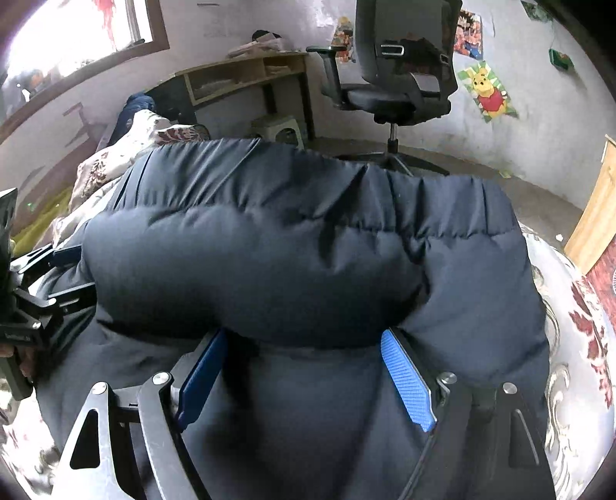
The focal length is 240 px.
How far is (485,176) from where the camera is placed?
3.673 feet

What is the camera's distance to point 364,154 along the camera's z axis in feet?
3.456

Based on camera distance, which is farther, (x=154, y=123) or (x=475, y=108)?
(x=475, y=108)

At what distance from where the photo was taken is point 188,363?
0.076 m

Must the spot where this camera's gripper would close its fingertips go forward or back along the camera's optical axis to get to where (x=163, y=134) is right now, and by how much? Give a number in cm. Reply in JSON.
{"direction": "forward", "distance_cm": 33.7}

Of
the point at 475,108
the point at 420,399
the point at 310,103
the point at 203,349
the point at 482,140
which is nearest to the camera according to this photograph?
the point at 420,399

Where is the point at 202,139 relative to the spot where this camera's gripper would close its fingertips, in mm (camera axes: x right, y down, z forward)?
(-297, -413, 442)

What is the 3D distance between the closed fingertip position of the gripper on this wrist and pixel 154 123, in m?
0.688

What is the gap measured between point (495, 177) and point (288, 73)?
4.887 feet

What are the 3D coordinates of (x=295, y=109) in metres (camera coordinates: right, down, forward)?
(-0.070, -1.204, 1.502)

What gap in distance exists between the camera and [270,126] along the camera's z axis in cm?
119.5

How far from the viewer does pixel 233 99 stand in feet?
3.965

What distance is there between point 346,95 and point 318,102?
3.081 ft

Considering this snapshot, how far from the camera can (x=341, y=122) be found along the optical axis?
1.487 m

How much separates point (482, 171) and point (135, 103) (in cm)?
191.0

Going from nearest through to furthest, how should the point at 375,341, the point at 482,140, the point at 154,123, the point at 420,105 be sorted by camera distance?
the point at 375,341, the point at 154,123, the point at 420,105, the point at 482,140

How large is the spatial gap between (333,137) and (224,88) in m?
1.077

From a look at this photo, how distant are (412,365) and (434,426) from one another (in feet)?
0.093

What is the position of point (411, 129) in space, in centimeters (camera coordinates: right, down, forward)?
(74.4, -96.5, 131.1)

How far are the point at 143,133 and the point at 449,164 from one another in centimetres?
161.5

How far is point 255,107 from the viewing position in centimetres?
141.0

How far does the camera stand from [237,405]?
0.097 metres

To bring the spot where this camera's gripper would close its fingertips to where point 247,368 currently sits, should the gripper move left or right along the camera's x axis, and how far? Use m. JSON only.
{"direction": "left", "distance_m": 0.030}

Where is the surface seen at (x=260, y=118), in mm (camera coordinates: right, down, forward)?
(-287, -970, 1295)

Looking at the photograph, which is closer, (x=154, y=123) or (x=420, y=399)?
(x=420, y=399)

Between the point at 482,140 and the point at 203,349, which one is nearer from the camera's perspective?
the point at 203,349

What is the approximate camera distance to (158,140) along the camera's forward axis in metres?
0.454
